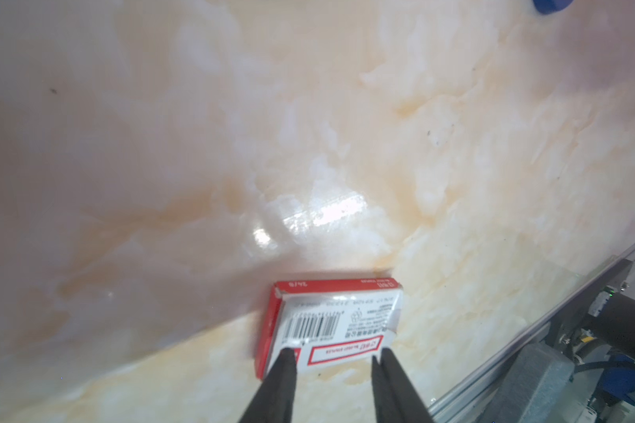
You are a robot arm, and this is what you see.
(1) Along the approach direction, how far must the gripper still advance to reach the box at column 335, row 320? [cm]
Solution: about 2.5 cm
